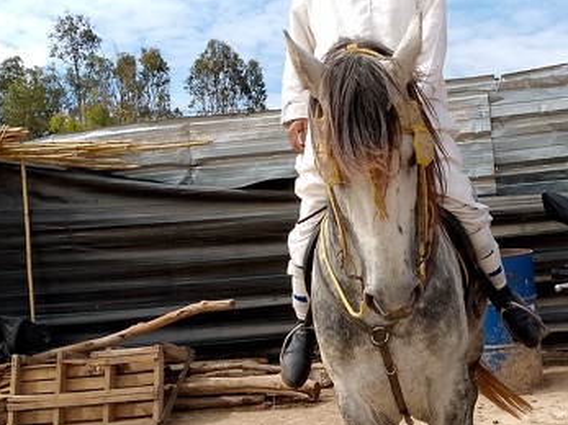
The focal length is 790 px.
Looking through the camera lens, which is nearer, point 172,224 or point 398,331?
point 398,331

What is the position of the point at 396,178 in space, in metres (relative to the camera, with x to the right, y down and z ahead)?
(0.35, -0.10, 2.41)

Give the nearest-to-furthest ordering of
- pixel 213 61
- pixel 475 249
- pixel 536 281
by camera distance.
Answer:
pixel 475 249 → pixel 536 281 → pixel 213 61

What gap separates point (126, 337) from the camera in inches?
264

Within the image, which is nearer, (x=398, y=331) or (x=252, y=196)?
(x=398, y=331)

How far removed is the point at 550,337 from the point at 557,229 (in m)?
0.98

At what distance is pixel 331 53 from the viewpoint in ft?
8.88

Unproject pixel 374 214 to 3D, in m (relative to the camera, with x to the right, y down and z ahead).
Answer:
(0.27, 0.01, 2.34)

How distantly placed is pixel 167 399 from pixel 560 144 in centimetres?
426

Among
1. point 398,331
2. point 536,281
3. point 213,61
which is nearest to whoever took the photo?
point 398,331

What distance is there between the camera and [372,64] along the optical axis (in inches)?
97.1

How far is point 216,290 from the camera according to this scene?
7493mm

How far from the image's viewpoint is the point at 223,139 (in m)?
8.24

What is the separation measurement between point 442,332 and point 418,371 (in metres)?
0.16

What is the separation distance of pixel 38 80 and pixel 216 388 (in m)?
21.1

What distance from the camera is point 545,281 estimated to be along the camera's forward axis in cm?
676

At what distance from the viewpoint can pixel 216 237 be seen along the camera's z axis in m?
7.48

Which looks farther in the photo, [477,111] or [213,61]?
[213,61]

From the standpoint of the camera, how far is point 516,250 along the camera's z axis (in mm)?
6218

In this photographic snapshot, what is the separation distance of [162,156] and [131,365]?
8.33 ft

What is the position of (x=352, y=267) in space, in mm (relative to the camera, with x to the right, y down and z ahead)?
(239, 190, 2727)

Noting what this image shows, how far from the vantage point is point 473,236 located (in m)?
3.33

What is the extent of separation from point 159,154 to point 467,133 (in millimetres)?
3138
